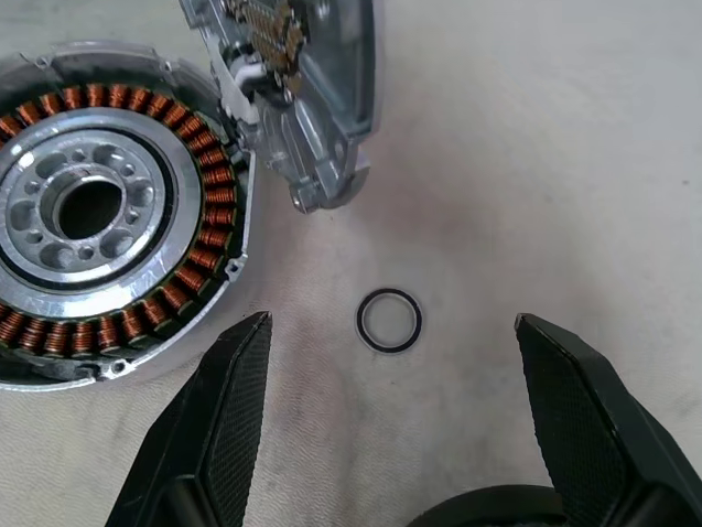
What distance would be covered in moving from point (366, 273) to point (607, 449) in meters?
0.079

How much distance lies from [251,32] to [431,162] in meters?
0.072

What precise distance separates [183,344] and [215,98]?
0.069 meters

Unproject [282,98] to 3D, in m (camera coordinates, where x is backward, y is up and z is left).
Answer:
(-0.088, 0.033, 0.014)

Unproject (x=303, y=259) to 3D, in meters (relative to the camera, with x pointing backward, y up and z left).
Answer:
(-0.134, 0.001, 0.014)

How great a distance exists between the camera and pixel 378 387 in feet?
0.402

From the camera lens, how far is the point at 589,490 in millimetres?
71

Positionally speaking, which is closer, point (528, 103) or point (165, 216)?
point (165, 216)

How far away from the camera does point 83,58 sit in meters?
0.123

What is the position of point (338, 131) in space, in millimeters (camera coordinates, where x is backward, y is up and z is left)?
(-68, 21, 2)

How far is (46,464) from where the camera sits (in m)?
0.112

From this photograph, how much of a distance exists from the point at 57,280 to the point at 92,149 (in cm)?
3.7

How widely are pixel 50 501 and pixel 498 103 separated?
0.581 feet

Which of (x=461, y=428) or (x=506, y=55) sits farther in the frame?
(x=506, y=55)

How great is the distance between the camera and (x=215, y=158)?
0.394 ft

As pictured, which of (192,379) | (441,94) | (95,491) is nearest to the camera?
(192,379)

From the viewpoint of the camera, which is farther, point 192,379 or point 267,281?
point 267,281

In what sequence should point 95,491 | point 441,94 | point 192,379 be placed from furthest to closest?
point 441,94
point 95,491
point 192,379

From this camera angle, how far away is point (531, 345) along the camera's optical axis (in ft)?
0.318

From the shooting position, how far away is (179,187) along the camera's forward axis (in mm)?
115

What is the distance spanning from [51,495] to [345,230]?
10.5 centimetres

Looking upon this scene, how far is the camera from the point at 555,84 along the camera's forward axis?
0.155m

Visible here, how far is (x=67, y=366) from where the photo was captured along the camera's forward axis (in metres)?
0.103
